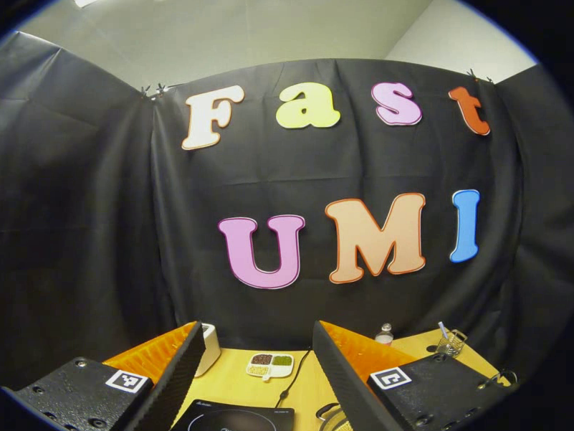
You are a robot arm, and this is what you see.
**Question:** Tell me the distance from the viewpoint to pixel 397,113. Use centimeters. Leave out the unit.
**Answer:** 74

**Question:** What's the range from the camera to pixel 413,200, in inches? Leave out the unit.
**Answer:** 28

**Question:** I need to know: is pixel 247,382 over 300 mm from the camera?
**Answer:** yes

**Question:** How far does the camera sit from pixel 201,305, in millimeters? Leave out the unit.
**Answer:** 816

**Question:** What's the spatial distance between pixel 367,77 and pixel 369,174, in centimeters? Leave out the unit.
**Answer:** 51

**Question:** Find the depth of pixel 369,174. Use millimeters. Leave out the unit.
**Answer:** 749

